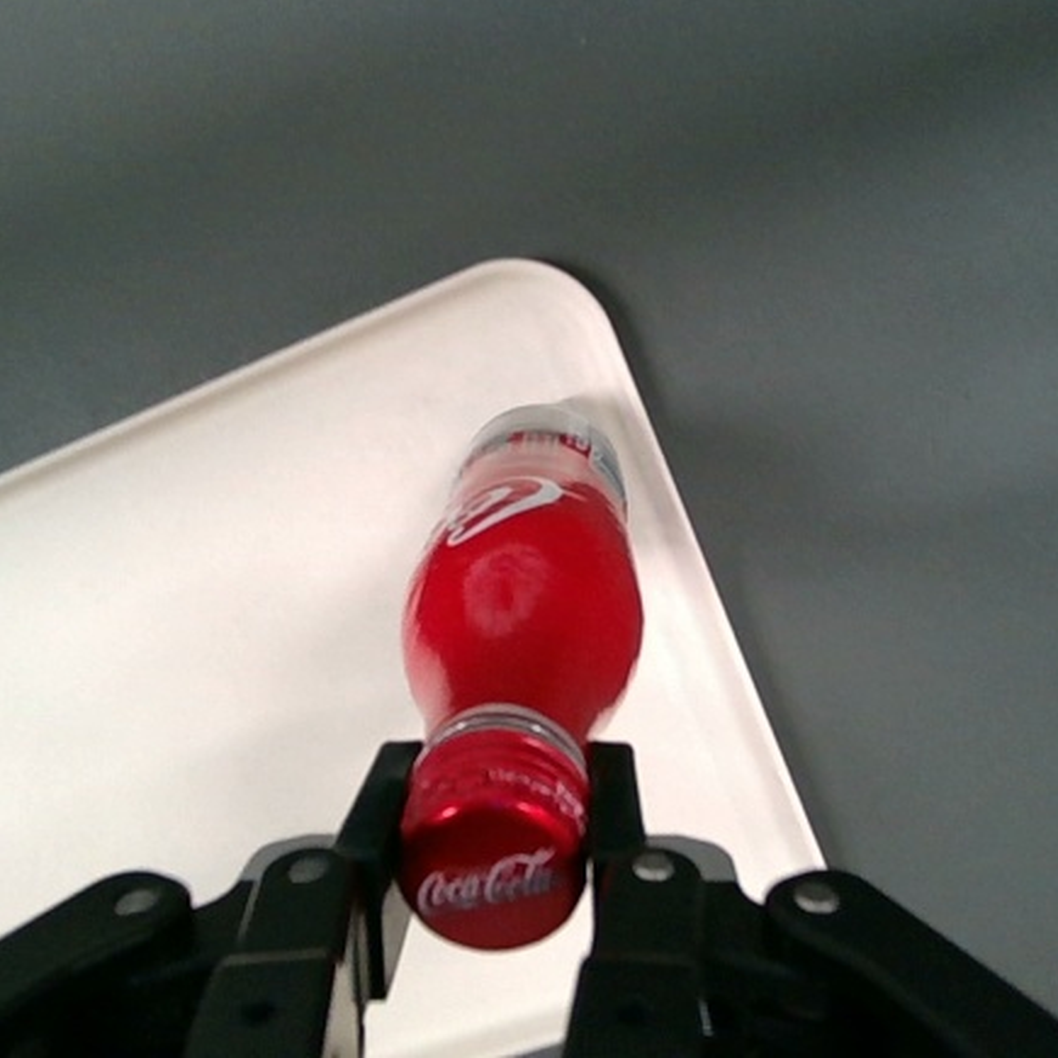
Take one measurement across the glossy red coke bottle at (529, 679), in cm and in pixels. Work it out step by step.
True span ≈ 4.2 cm
Edge pixels: (406, 678), (628, 681)
Span in pixels = √((628 - 406)² + (681 - 678)²) = 222 px
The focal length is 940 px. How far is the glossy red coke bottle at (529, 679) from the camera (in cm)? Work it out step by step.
Distance from the camera = focal length × true span / span in pixels = 940 × 4.2 / 222 = 17.8 cm
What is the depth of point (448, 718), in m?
0.143
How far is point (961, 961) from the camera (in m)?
0.091
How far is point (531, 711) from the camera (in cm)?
15.4
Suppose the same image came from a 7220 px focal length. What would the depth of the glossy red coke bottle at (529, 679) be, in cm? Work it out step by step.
Distance from the camera = focal length × true span / span in pixels = 7220 × 4.2 / 222 = 136.6 cm
